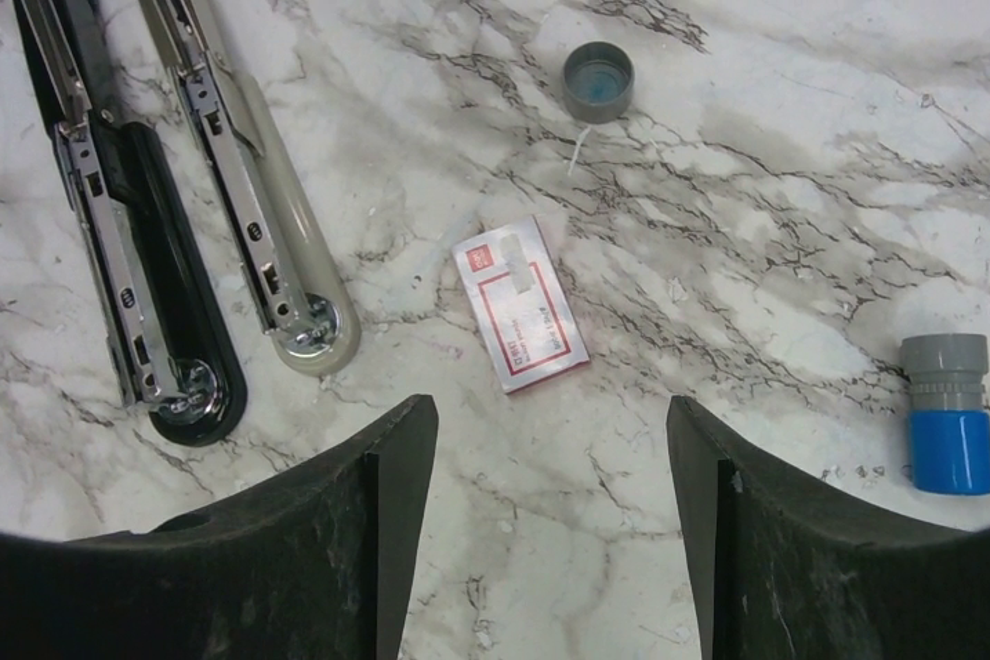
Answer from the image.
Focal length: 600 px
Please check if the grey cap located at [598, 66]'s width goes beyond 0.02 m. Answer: Yep
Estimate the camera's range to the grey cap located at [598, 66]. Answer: Roughly 0.278 m
